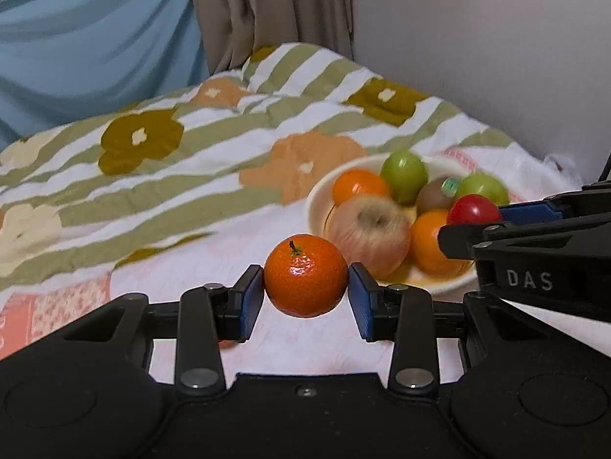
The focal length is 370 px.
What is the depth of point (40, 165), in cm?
89.5
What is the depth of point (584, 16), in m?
0.613
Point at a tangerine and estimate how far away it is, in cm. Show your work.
Location: (305, 275)
Edges: (263, 276), (347, 276)
Span in pixels = 347 - 263 = 84 px
Real span ≈ 3.3 cm
Distance from the camera = focal length × real span / span in pixels = 370 × 3.3 / 84 = 14.5 cm
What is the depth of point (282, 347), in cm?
27.8
